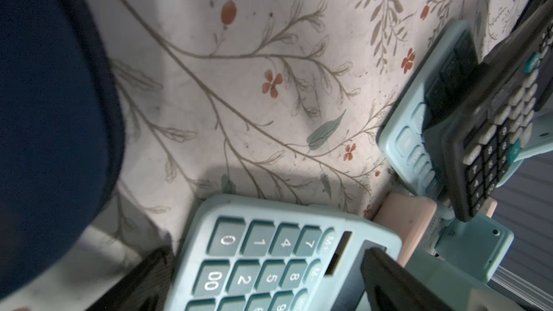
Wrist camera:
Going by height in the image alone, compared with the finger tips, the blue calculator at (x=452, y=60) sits higher.
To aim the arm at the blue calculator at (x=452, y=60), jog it 0.149 m right and 0.070 m up.
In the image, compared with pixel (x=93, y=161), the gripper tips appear lower.
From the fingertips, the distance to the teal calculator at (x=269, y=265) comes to 0.017 m.
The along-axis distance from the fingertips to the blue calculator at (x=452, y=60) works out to 0.108 m.
